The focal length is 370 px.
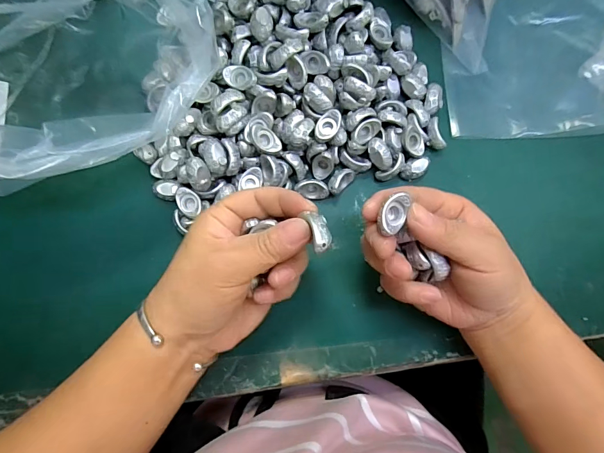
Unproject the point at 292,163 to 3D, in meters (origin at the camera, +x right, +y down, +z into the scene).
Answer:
(-0.008, -0.049, 0.289)

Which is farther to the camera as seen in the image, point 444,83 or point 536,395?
point 444,83

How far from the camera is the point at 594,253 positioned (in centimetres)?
32.0

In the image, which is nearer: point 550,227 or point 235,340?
point 235,340

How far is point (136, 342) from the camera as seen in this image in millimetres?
210

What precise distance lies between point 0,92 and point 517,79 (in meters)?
0.43

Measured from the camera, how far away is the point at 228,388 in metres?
0.28

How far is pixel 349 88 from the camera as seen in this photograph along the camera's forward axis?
285 millimetres

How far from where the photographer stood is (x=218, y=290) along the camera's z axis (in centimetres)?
20.1

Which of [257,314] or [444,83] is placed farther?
[444,83]

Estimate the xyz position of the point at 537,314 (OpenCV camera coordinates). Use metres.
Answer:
(0.154, 0.057, 0.242)

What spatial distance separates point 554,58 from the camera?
13.11 inches

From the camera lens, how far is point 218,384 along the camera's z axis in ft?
0.92

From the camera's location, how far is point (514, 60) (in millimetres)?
332

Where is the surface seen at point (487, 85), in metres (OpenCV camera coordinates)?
(0.165, -0.126, 0.331)

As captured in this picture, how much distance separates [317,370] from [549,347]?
6.24 inches

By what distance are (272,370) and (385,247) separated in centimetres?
14.2

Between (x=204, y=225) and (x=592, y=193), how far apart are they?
331 mm

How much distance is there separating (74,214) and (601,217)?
0.44 m

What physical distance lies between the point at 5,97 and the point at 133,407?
260 mm

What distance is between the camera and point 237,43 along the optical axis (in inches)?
10.92

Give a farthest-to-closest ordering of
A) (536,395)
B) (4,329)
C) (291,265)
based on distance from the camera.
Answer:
(4,329), (536,395), (291,265)

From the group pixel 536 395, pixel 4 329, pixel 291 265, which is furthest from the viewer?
pixel 4 329
